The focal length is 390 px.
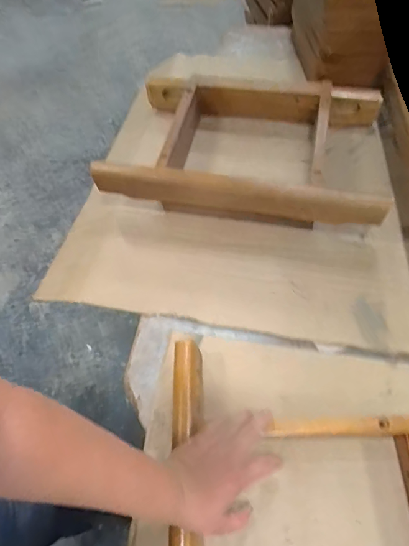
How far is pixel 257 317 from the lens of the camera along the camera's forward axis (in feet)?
2.06

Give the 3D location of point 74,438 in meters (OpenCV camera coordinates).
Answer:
(-0.102, 0.130, 0.309)

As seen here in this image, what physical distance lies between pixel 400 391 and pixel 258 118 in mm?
604

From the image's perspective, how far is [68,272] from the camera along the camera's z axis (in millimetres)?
726

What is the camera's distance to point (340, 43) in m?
0.78

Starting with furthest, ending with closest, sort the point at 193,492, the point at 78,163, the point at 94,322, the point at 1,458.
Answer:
the point at 78,163, the point at 94,322, the point at 193,492, the point at 1,458

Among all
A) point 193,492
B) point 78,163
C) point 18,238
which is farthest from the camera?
point 78,163

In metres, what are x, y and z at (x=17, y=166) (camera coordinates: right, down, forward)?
(-0.864, -0.491, 1.813)

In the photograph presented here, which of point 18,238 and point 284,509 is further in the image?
point 18,238

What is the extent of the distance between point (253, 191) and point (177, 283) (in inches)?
7.79

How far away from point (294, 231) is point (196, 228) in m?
0.18

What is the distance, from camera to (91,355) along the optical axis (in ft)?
4.28

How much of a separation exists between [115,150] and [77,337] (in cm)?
69.5

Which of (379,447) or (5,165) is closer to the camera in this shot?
(379,447)

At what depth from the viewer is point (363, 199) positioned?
590mm

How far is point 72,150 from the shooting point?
1.85m

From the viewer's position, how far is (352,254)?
2.191 feet

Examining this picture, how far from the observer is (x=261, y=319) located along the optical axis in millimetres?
625

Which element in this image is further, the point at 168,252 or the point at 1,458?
the point at 168,252

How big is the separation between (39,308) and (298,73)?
3.763 feet

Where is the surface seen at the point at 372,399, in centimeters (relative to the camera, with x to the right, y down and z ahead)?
(23.5, 17.7, 55.0)

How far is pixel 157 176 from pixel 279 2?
42.51 inches

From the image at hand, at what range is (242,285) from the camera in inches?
25.88
